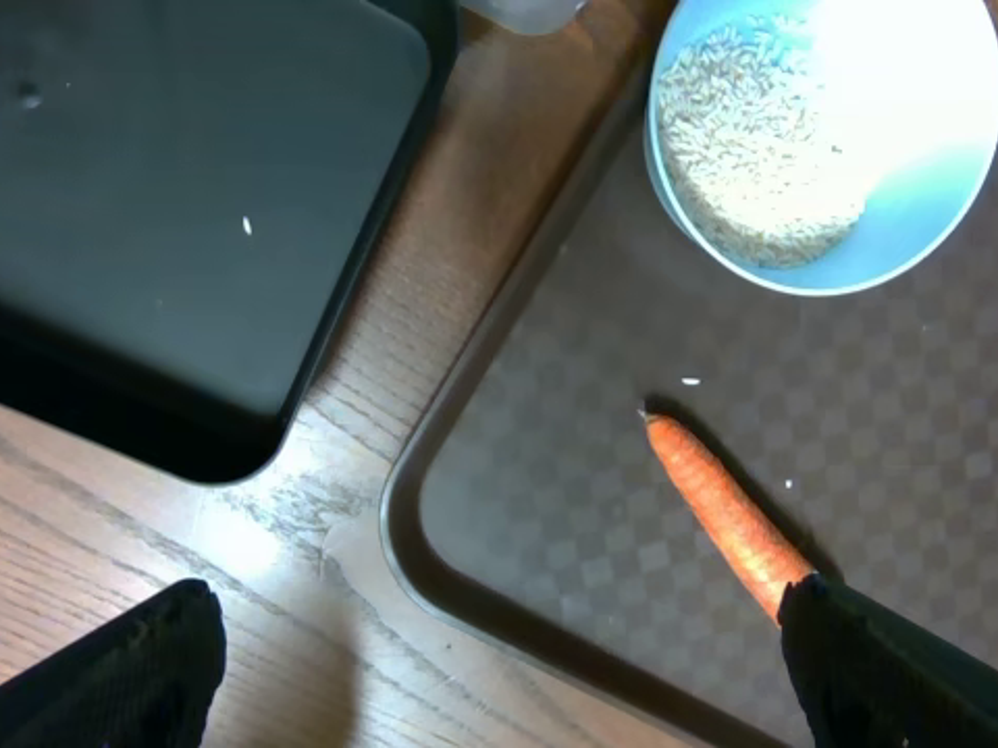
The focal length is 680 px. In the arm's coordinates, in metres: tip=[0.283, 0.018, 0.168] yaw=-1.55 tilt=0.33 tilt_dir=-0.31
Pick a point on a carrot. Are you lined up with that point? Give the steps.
Carrot: pixel (764, 557)
Going straight down, the gripper lands at: (449, 397)
Gap right in the image ≈ 0.123 m
Gap up in the image ≈ -0.063 m
Image right, in the arm's axes = (cos(yaw), sin(yaw)) = (cos(-1.55), sin(-1.55)) = (0.021, -1.000)
Image up, in the arm's axes = (-sin(yaw), cos(yaw)) = (1.000, 0.021)
Move = gap right · image right + gap up · image up = 0.123 · (0.021, -1.000) + (-0.063) · (1.000, 0.021) = (-0.060, -0.124) m
Target = tip + move = (0.283, 0.018) + (-0.060, -0.124) = (0.223, -0.106) m
Distance to move = √((-0.060)² + (-0.124)²) = 0.138 m
Lined up (within 0.02 m)? 0.138 ≥ 0.02, so no
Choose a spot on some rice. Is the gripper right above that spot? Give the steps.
Rice: pixel (768, 185)
Going straight down, the gripper lands at: (449, 397)
Gap right in the image ≈ 0.117 m
Gap up in the image ≈ 0.082 m
Image right, in the arm's axes = (cos(yaw), sin(yaw)) = (cos(-1.55), sin(-1.55)) = (0.021, -1.000)
Image up, in the arm's axes = (-sin(yaw), cos(yaw)) = (1.000, 0.021)
Move = gap right · image right + gap up · image up = 0.117 · (0.021, -1.000) + 0.082 · (1.000, 0.021) = (0.084, -0.115) m
Target = tip + move = (0.283, 0.018) + (0.084, -0.115) = (0.367, -0.097) m
Distance to move = √(0.084² + (-0.115)²) = 0.142 m
Lined up (within 0.02 m)? 0.142 ≥ 0.02, so no
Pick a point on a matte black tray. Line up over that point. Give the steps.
Matte black tray: pixel (121, 165)
Going straight down, the gripper lands at: (449, 397)
Gap right in the image ≈ -0.120 m
Gap up in the image ≈ 0.087 m
Image right, in the arm's axes = (cos(yaw), sin(yaw)) = (cos(-1.55), sin(-1.55)) = (0.021, -1.000)
Image up, in the arm's axes = (-sin(yaw), cos(yaw)) = (1.000, 0.021)
Move = gap right · image right + gap up · image up = -0.120 · (0.021, -1.000) + 0.087 · (1.000, 0.021) = (0.084, 0.122) m
Target = tip + move = (0.283, 0.018) + (0.084, 0.122) = (0.367, 0.140) m
Distance to move = √(0.084² + 0.122²) = 0.148 m
Lined up to begin with (within 0.02 m)? 0.148 ≥ 0.02, so no
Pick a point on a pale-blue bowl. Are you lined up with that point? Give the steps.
Pale-blue bowl: pixel (911, 50)
Going straight down, the gripper lands at: (449, 397)
Gap right in the image ≈ 0.163 m
Gap up in the image ≈ 0.128 m
Image right, in the arm's axes = (cos(yaw), sin(yaw)) = (cos(-1.55), sin(-1.55)) = (0.021, -1.000)
Image up, in the arm's axes = (-sin(yaw), cos(yaw)) = (1.000, 0.021)
Move = gap right · image right + gap up · image up = 0.163 · (0.021, -1.000) + 0.128 · (1.000, 0.021) = (0.131, -0.160) m
Target = tip + move = (0.283, 0.018) + (0.131, -0.160) = (0.414, -0.142) m
Distance to move = √(0.131² + (-0.160)²) = 0.207 m
Lined up (within 0.02 m)? 0.207 ≥ 0.02, so no
